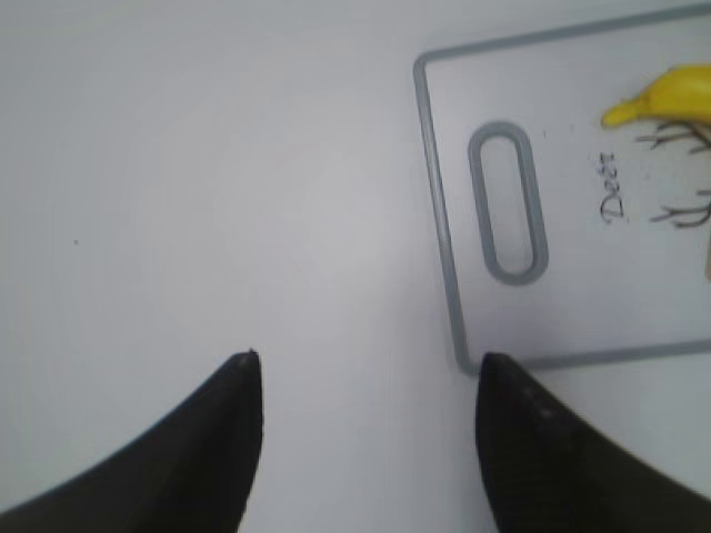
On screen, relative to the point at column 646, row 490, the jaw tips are higher.
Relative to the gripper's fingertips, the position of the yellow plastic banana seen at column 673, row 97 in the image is higher.
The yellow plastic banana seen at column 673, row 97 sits 324 millimetres from the camera.
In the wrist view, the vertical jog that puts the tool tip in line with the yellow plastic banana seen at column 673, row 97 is 44 millimetres up.
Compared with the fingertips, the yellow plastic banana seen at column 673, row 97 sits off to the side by 182 millimetres right.
